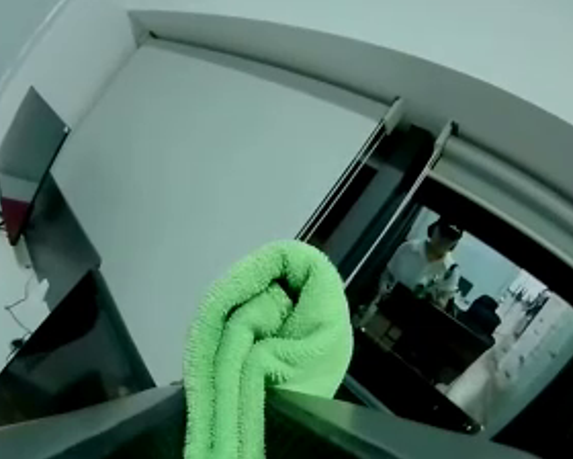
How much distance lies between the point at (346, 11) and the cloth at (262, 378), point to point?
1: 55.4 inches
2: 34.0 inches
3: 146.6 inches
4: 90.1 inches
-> 2
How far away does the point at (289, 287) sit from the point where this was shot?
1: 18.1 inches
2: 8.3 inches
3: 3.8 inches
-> 3
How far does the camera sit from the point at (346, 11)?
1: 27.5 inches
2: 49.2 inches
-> 1
